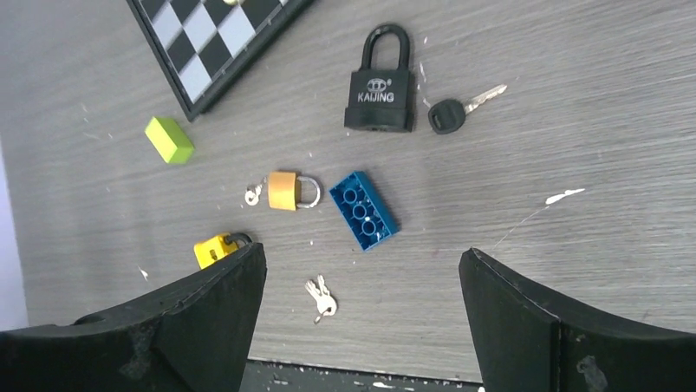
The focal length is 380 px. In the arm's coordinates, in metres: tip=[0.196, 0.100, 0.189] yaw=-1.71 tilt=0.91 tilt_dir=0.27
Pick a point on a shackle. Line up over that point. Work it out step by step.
Shackle: at (389, 28)
Going straight down, the gripper lands at: (462, 216)
Error right in the image ≈ -0.060 m
Error up in the image ≈ 0.155 m
Image right, in the arm's axes = (cos(yaw), sin(yaw)) = (cos(-1.71), sin(-1.71)) = (-0.139, -0.990)
Image up, in the arm's axes = (-sin(yaw), cos(yaw)) = (0.990, -0.139)
Move = error right × image right + error up × image up = -0.060 × (-0.139, -0.990) + 0.155 × (0.990, -0.139) = (0.162, 0.038) m
New position = tip + move = (0.196, 0.100) + (0.162, 0.038) = (0.358, 0.138) m
Distance to move = √(0.162² + 0.038²) = 0.166 m
Lined up before the move (within 0.02 m)? 0.166 ≥ 0.02, so no
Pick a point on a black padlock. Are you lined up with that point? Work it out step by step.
Black padlock: at (379, 112)
Going straight down, the gripper lands at: (462, 216)
Error right in the image ≈ -0.062 m
Error up in the image ≈ 0.084 m
Image right, in the arm's axes = (cos(yaw), sin(yaw)) = (cos(-1.71), sin(-1.71)) = (-0.139, -0.990)
Image up, in the arm's axes = (-sin(yaw), cos(yaw)) = (0.990, -0.139)
Move = error right × image right + error up × image up = -0.062 × (-0.139, -0.990) + 0.084 × (0.990, -0.139) = (0.092, 0.050) m
New position = tip + move = (0.196, 0.100) + (0.092, 0.050) = (0.288, 0.150) m
Distance to move = √(0.092² + 0.050²) = 0.105 m
Lined up (within 0.02 m)? 0.105 ≥ 0.02, so no
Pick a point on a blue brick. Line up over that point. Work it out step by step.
Blue brick: at (374, 225)
Going straight down, the gripper lands at: (462, 216)
Error right in the image ≈ -0.068 m
Error up in the image ≈ -0.009 m
Image right, in the arm's axes = (cos(yaw), sin(yaw)) = (cos(-1.71), sin(-1.71)) = (-0.139, -0.990)
Image up, in the arm's axes = (-sin(yaw), cos(yaw)) = (0.990, -0.139)
Move = error right × image right + error up × image up = -0.068 × (-0.139, -0.990) + (-0.009) × (0.990, -0.139) = (0.001, 0.069) m
New position = tip + move = (0.196, 0.100) + (0.001, 0.069) = (0.197, 0.169) m
Distance to move = √(0.001² + 0.069²) = 0.069 m
Lined up before the move (within 0.02 m)? 0.069 ≥ 0.02, so no
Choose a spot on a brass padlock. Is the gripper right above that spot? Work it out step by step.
Brass padlock: at (284, 181)
Going straight down, the gripper lands at: (462, 216)
Error right in the image ≈ -0.168 m
Error up in the image ≈ 0.028 m
Image right, in the arm's axes = (cos(yaw), sin(yaw)) = (cos(-1.71), sin(-1.71)) = (-0.139, -0.990)
Image up, in the arm's axes = (-sin(yaw), cos(yaw)) = (0.990, -0.139)
Move = error right × image right + error up × image up = -0.168 × (-0.139, -0.990) + 0.028 × (0.990, -0.139) = (0.051, 0.162) m
New position = tip + move = (0.196, 0.100) + (0.051, 0.162) = (0.247, 0.262) m
Distance to move = √(0.051² + 0.162²) = 0.170 m
Lined up (within 0.02 m)? 0.170 ≥ 0.02, so no
